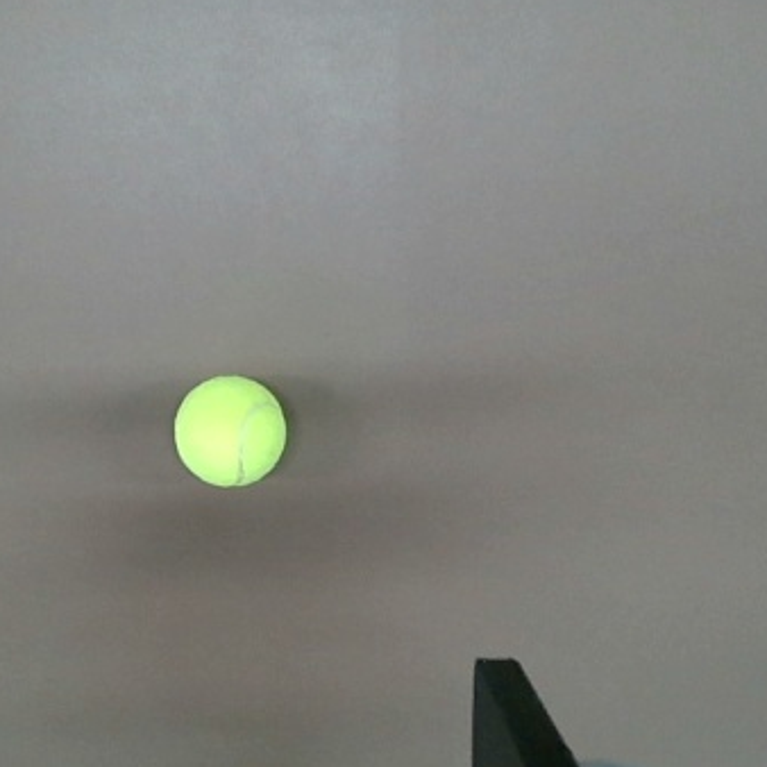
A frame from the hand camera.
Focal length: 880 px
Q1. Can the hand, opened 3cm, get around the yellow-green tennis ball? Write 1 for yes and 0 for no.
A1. 0

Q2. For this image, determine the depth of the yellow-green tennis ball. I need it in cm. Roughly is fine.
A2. 48cm.

